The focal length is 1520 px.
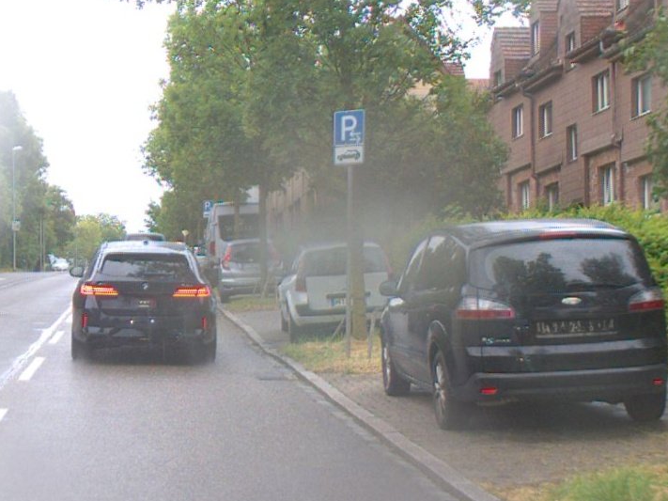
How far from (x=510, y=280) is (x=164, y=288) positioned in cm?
738

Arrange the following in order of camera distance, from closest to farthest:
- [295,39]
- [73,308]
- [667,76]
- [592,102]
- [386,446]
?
[386,446]
[667,76]
[73,308]
[295,39]
[592,102]

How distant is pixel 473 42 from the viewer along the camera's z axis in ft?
69.2

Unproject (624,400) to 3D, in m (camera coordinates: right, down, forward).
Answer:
(2.36, 1.17, 12.83)

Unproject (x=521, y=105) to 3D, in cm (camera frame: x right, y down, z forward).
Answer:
(674, -500, 5628)

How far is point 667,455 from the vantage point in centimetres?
1100

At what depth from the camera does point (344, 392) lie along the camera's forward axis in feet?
51.7

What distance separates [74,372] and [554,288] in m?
7.69

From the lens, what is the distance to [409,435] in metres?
12.4

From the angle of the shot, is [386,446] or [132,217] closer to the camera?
[386,446]

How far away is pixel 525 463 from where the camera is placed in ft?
35.2

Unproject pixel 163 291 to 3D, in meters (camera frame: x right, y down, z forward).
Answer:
(-2.10, 0.48, 18.58)

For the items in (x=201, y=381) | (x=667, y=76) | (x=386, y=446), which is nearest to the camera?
(x=386, y=446)

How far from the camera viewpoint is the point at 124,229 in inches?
730

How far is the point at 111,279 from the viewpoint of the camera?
18.5 m

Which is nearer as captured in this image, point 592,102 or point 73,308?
point 73,308

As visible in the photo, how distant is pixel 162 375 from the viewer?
1851 cm

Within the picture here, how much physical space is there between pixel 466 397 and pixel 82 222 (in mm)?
7645

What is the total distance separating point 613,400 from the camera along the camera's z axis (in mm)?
12776

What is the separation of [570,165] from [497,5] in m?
28.3

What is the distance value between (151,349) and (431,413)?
18.6 ft

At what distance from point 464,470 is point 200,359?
861 cm

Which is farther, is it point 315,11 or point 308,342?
point 308,342
